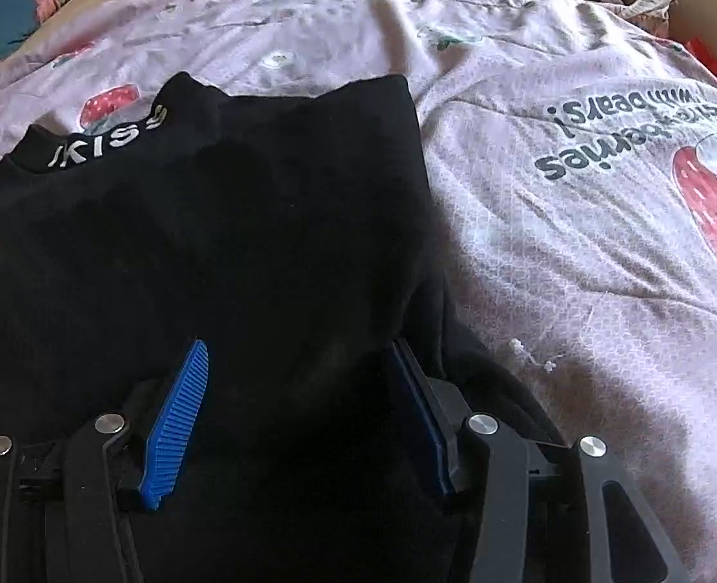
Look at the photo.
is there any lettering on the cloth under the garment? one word yes
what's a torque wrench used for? it's used to tighten bolts or nuts to a set torque.
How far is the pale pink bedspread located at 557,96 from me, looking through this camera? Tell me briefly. About 20.3 centimetres.
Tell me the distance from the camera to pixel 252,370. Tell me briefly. About 12.2 centimetres from the camera.
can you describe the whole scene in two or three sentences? a black piece of clothing with pale letters on its collar lies on a pale pink bedspread printed with strawberries and dark lettering. a black gripper with blue ridged pads reaches in over the garment from the bottom of the view. a small bit of whitish fluff sits on the bedspread to the right.
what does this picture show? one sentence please a black garment is spread out on a pale pink printed bedspread, with a gripper's two jaws reaching in from the bottom.
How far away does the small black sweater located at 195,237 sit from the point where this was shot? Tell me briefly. About 15.4 centimetres from the camera.
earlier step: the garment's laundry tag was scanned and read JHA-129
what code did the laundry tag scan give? the laundry tag read JHA-129.
